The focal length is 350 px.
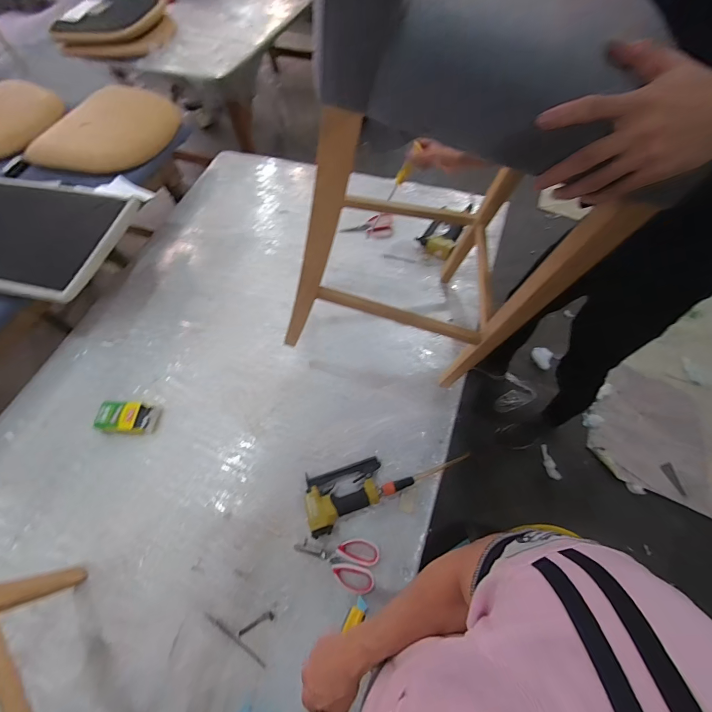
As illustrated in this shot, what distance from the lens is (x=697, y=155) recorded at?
13.41 inches

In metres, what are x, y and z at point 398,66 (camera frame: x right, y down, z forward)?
(0.045, -0.306, 0.373)

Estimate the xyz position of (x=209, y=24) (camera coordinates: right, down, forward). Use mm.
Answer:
(-750, -1696, 1808)

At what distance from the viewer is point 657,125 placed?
0.33m

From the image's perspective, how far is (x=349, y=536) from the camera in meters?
0.80

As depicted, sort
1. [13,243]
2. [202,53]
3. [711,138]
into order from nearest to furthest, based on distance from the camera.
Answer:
[711,138], [13,243], [202,53]

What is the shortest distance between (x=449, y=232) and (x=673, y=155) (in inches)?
33.29

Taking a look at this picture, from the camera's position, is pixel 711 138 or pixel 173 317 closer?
pixel 711 138

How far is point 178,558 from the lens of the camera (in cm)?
80.0

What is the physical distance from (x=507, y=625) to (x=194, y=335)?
1.09 metres

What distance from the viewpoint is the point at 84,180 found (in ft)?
4.41

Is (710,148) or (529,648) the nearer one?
(529,648)

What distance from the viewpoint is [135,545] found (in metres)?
0.82

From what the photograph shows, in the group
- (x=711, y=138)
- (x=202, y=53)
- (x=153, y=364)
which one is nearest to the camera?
(x=711, y=138)

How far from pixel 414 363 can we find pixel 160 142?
149.9 cm

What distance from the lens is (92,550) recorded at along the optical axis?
817mm

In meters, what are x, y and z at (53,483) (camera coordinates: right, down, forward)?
(-0.763, 0.321, 0.890)

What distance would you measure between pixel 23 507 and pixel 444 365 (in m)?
1.12

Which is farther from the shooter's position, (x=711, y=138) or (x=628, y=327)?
(x=628, y=327)

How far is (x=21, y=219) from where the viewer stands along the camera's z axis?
3.987 ft

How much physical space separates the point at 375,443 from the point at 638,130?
739mm

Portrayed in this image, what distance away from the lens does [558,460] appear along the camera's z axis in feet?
4.63

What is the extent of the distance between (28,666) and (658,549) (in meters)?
1.86
